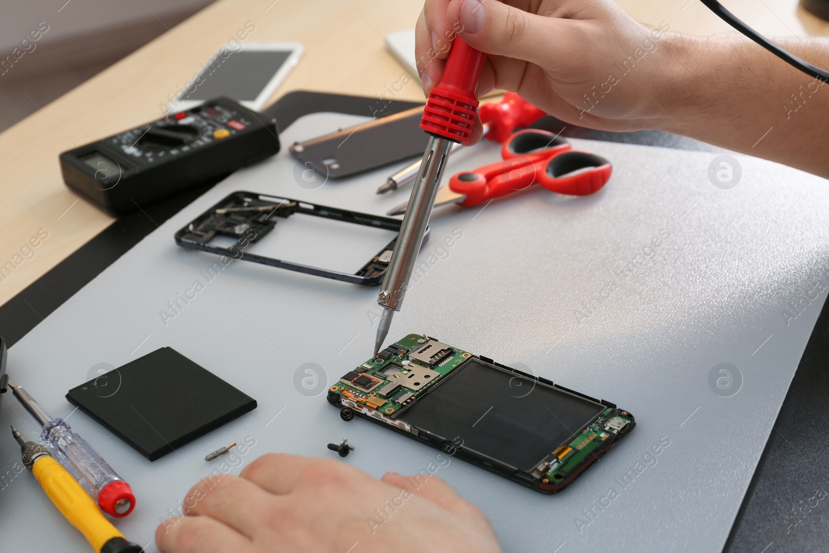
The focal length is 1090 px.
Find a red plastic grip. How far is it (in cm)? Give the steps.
Location: (455, 95)
Opposite edges: (443, 137), (468, 45)
Size in the image = √((468 - 443)² + (137 - 45)²) = 95 px
Physical size ≈ 4.1 cm
Distance = focal length · physical size / size in the image = 1090 · 4.1 / 95 = 47.0 cm
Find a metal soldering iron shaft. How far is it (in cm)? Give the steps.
Location: (411, 232)
Opposite edges: (375, 353), (441, 138)
Size in the image = √((441 - 375)² + (353 - 138)²) = 225 px
Physical size ≈ 9.7 cm
Distance = focal length · physical size / size in the image = 1090 · 9.7 / 225 = 47.0 cm
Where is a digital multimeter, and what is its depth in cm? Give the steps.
Location: (170, 154)
Opposite edges: (67, 184), (274, 124)
Size in the image = √((274 - 67)² + (184 - 124)²) = 216 px
Physical size ≈ 12.9 cm
Distance = focal length · physical size / size in the image = 1090 · 12.9 / 216 = 65.1 cm
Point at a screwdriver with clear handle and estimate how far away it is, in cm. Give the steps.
Location: (81, 459)
Opposite edges: (8, 380), (129, 512)
Size in the image = √((129 - 8)² + (512 - 380)²) = 179 px
Physical size ≈ 7.2 cm
Distance = focal length · physical size / size in the image = 1090 · 7.2 / 179 = 43.8 cm
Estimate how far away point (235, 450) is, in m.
0.448
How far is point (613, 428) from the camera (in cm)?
43.9
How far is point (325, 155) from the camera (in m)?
0.674
